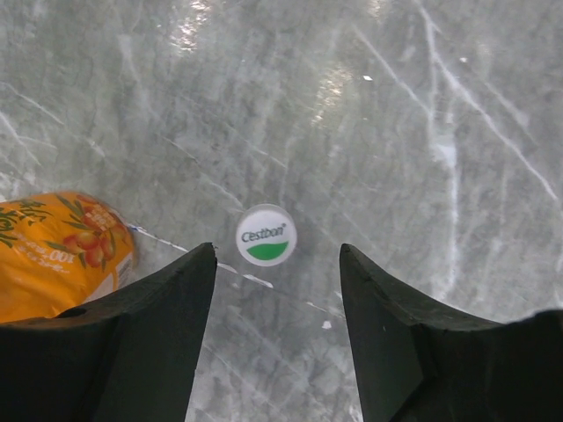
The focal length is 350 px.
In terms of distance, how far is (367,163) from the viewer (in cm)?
18.6

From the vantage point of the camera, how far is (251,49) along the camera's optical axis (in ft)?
0.547

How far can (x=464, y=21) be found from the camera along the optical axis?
0.170m

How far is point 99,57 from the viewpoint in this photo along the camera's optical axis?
16.3cm

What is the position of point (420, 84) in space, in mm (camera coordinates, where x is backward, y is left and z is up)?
(-176, -68, 64)

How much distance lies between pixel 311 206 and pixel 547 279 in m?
0.157

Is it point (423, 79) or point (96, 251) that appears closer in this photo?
point (96, 251)

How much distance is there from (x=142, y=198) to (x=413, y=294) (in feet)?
0.481

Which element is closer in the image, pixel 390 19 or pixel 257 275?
pixel 390 19

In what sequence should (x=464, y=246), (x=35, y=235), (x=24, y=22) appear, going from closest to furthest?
(x=35, y=235) < (x=24, y=22) < (x=464, y=246)

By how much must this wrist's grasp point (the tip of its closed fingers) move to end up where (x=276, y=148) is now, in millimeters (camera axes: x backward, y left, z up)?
(-31, 1, 50)

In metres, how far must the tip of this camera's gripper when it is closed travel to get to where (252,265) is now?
0.052

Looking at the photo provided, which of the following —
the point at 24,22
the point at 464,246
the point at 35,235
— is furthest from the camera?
the point at 464,246

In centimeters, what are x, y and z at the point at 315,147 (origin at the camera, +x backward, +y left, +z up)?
(-18.1, -1.4, 3.2)

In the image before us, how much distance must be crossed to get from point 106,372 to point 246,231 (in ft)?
0.386

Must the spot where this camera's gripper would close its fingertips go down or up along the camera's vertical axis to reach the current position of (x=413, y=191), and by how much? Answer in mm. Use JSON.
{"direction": "up", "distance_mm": 28}

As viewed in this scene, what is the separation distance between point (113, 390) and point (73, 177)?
0.473ft

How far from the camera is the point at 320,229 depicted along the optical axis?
0.637 feet

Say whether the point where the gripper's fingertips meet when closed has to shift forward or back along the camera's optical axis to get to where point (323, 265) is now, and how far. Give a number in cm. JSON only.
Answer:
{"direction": "forward", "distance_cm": 5.1}

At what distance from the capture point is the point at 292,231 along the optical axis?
0.594 ft

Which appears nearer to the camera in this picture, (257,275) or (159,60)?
(159,60)

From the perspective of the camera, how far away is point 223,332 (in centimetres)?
20.8

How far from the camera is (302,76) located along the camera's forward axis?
0.564ft

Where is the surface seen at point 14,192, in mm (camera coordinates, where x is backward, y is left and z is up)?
(-177, 142, 8)

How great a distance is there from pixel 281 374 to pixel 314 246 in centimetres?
8.9

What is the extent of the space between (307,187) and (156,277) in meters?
0.103

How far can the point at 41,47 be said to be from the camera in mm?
161
